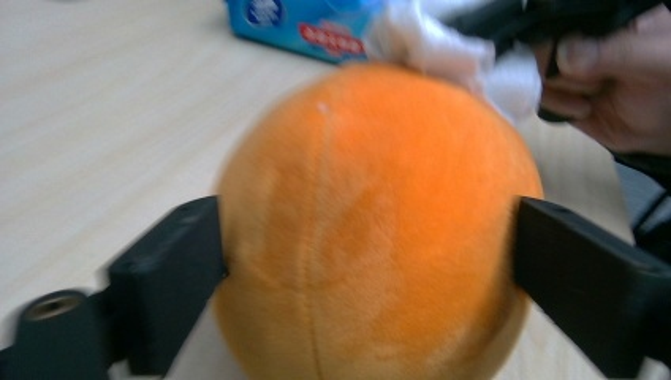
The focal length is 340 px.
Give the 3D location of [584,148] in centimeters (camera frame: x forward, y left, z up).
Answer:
(31.4, -23.0, 3.9)

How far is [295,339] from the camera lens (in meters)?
0.09

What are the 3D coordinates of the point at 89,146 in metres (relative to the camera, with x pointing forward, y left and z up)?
(0.197, 0.142, 0.025)

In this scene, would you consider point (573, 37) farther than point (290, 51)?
No

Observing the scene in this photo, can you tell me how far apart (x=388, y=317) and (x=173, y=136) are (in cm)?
18.6

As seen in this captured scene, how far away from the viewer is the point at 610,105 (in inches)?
7.67

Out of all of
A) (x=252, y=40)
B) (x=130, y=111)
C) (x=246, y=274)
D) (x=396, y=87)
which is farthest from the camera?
(x=252, y=40)

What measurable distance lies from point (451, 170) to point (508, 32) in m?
0.07

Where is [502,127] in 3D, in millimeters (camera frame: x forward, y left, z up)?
(100, -49, 18)

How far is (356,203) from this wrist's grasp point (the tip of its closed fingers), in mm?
25

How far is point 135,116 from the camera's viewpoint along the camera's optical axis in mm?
221

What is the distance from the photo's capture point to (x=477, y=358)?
0.08 metres

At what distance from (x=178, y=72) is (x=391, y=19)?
0.21m

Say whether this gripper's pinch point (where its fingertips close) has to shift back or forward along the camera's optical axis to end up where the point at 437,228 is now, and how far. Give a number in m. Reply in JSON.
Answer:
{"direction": "back", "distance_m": 0.024}

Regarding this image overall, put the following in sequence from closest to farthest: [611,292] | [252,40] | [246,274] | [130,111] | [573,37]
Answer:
[611,292]
[246,274]
[573,37]
[130,111]
[252,40]

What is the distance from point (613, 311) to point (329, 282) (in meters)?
0.06

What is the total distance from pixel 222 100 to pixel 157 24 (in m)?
0.12

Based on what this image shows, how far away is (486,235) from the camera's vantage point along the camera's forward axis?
0.09 meters

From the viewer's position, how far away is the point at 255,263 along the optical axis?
8.1cm

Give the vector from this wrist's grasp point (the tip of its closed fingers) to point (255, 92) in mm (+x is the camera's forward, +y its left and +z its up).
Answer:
(151, 71, 83)

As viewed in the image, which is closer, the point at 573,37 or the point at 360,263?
the point at 360,263

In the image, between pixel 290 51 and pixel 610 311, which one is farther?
pixel 290 51

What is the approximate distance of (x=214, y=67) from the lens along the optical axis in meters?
0.28

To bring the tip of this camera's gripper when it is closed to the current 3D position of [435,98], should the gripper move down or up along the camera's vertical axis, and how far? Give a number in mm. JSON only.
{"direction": "up", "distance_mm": 35}

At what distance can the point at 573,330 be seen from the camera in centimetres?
7.2

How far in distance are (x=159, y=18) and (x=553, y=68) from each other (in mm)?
320

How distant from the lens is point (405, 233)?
8.9 centimetres
